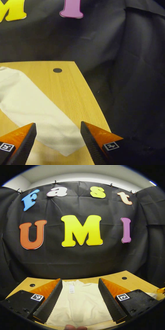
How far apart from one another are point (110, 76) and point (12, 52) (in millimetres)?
775

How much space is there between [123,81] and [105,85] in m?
0.201

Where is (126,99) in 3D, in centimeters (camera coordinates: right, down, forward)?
(30.5, 12.6, 57.2)

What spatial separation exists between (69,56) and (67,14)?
13.58 inches

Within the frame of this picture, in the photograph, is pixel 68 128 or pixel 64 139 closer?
pixel 64 139

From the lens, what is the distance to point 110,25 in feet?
1.755

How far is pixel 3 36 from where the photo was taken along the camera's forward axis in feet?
1.240

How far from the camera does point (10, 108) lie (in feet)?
0.795

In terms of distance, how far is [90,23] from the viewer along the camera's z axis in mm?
513

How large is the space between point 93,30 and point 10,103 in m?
0.676

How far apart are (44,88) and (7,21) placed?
1.877 feet

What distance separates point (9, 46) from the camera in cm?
44.3

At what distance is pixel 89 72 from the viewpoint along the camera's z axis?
75.7 centimetres

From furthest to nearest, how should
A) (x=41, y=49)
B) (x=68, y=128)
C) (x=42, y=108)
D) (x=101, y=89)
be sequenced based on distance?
1. (x=101, y=89)
2. (x=41, y=49)
3. (x=42, y=108)
4. (x=68, y=128)

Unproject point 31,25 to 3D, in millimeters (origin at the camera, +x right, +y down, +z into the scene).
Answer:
(-291, -412, 415)

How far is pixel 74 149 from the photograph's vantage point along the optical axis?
0.635 ft

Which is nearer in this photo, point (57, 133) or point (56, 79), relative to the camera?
point (57, 133)

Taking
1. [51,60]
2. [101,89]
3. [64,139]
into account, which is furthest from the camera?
[101,89]

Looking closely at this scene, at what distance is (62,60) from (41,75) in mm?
254

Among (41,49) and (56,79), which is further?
(41,49)

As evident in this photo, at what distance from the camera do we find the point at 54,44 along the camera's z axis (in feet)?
1.821

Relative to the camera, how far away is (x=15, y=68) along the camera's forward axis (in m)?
0.462

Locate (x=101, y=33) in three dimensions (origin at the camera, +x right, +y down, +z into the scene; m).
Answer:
(0.159, -0.384, 0.572)
